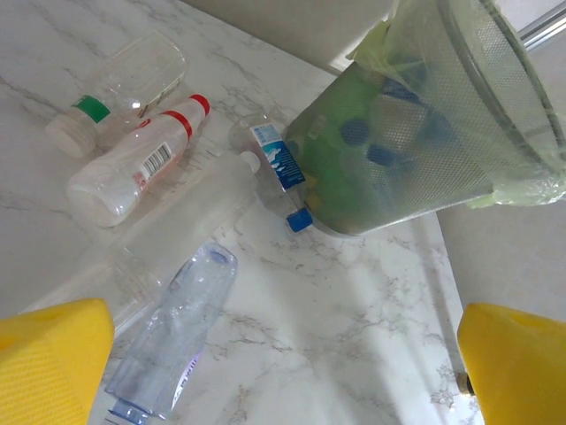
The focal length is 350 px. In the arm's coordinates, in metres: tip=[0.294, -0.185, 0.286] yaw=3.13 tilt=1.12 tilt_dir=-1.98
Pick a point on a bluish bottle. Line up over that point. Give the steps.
Bluish bottle: at (172, 332)
Going straight down, the gripper lands at: (86, 358)
Error right in the picture ~ 0.071 m
Error up in the picture ~ 0.027 m
Picture right, in the arm's axes = (cos(yaw), sin(yaw)) = (cos(3.13), sin(3.13)) = (-1.000, 0.012)
Picture up, in the arm's axes = (-sin(yaw), cos(yaw)) = (-0.012, -1.000)
Move = error right * picture right + error up * picture up = 0.071 * (-1.000, 0.012) + 0.027 * (-0.012, -1.000) = (-0.071, -0.026) m
Goal = tip + move = (0.294, -0.185) + (-0.071, -0.026) = (0.223, -0.211) m
Length of the move = sqrt((-0.071)**2 + (-0.026)**2) = 0.076 m
Already lined up (within 0.02 m)? 0.076 >= 0.02, so no
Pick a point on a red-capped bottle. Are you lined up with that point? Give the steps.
Red-capped bottle: at (133, 173)
Going straight down, the gripper lands at: (86, 358)
Error right in the picture ~ -0.009 m (measured parallel to the ground, though from here the point appears right of the landing spot)
Error up in the picture ~ 0.151 m
Picture right, in the arm's axes = (cos(yaw), sin(yaw)) = (cos(3.13), sin(3.13)) = (-1.000, 0.012)
Picture up, in the arm's axes = (-sin(yaw), cos(yaw)) = (-0.012, -1.000)
Move = error right * picture right + error up * picture up = -0.009 * (-1.000, 0.012) + 0.151 * (-0.012, -1.000) = (0.007, -0.151) m
Goal = tip + move = (0.294, -0.185) + (0.007, -0.151) = (0.301, -0.336) m
Length of the move = sqrt(0.007**2 + (-0.151)**2) = 0.151 m
Lined up (within 0.02 m)? 0.151 >= 0.02, so no
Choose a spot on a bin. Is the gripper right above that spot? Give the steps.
Bin: at (424, 133)
Going straight down, the gripper lands at: (86, 358)
Error right in the picture ~ 0.217 m
Error up in the picture ~ 0.209 m
Picture right, in the arm's axes = (cos(yaw), sin(yaw)) = (cos(3.13), sin(3.13)) = (-1.000, 0.012)
Picture up, in the arm's axes = (-sin(yaw), cos(yaw)) = (-0.012, -1.000)
Move = error right * picture right + error up * picture up = 0.217 * (-1.000, 0.012) + 0.209 * (-0.012, -1.000) = (-0.220, -0.206) m
Goal = tip + move = (0.294, -0.185) + (-0.220, -0.206) = (0.074, -0.391) m
Length of the move = sqrt((-0.220)**2 + (-0.206)**2) = 0.301 m
Lined up (within 0.02 m)? 0.301 >= 0.02, so no
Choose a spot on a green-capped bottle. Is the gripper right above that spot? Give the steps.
Green-capped bottle: at (124, 84)
Going straight down, the gripper lands at: (86, 358)
Error right in the picture ~ -0.036 m (measured parallel to the ground, though from here the point appears right of the landing spot)
Error up in the picture ~ 0.251 m
Picture right, in the arm's axes = (cos(yaw), sin(yaw)) = (cos(3.13), sin(3.13)) = (-1.000, 0.012)
Picture up, in the arm's axes = (-sin(yaw), cos(yaw)) = (-0.012, -1.000)
Move = error right * picture right + error up * picture up = -0.036 * (-1.000, 0.012) + 0.251 * (-0.012, -1.000) = (0.033, -0.251) m
Goal = tip + move = (0.294, -0.185) + (0.033, -0.251) = (0.327, -0.436) m
Length of the move = sqrt(0.033**2 + (-0.251)**2) = 0.253 m
Lined up (within 0.02 m)? 0.253 >= 0.02, so no
